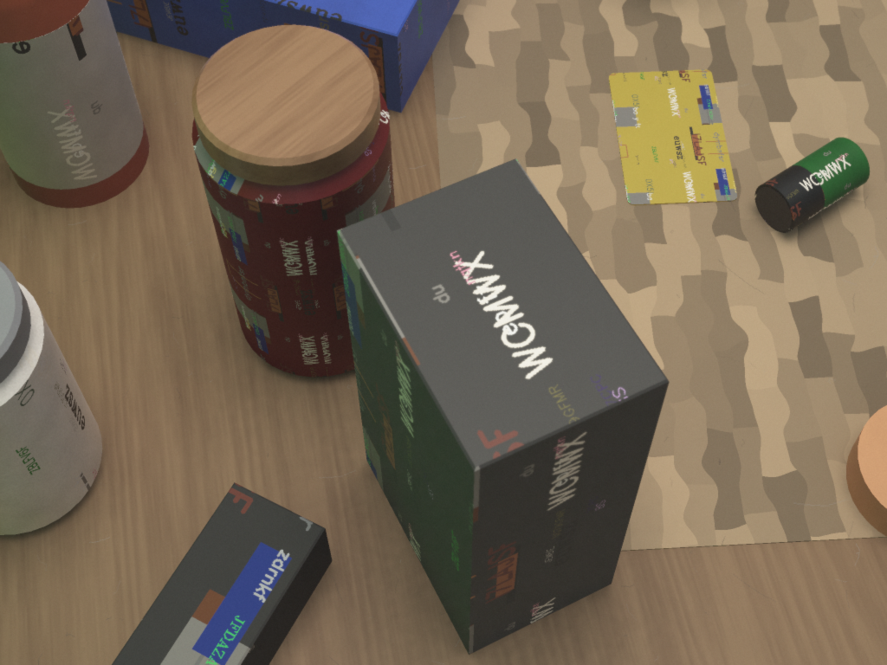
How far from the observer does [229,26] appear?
0.657 m

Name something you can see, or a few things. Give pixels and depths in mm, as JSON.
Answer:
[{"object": "battery", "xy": [812, 184], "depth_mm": 607}, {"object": "box", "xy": [497, 398], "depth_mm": 384}]

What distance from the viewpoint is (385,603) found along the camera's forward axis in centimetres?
52.8

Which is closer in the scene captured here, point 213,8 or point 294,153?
point 294,153

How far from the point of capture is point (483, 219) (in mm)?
419

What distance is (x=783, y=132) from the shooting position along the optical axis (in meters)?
0.656

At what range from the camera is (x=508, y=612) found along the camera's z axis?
19.50 inches

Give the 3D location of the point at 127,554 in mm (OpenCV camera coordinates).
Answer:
(-131, 92, 540)

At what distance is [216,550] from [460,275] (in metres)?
0.168

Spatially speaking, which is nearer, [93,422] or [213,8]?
[93,422]

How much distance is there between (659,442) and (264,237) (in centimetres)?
19.7

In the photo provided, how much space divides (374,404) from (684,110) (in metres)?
0.272

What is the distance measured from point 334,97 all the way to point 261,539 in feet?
0.565

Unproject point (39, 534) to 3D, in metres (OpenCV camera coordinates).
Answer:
(-0.170, 0.085, 0.545)

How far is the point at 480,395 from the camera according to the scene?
385 mm

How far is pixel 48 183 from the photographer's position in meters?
0.619

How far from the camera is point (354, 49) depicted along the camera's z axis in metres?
0.482

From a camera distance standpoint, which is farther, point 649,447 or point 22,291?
point 22,291
